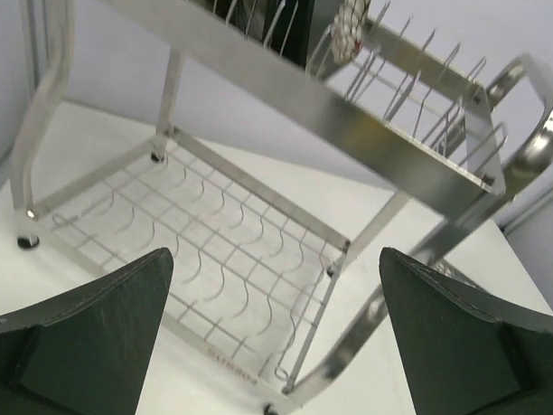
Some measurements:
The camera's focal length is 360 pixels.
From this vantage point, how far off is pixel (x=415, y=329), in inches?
4.4 inches.

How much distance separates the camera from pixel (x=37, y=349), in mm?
68 millimetres.

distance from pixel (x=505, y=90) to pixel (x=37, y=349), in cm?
43.3 centimetres.

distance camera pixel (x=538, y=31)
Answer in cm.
64.5 centimetres.

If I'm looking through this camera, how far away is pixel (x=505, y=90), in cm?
36.1 centimetres.

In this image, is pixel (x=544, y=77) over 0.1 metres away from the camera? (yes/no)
Yes.

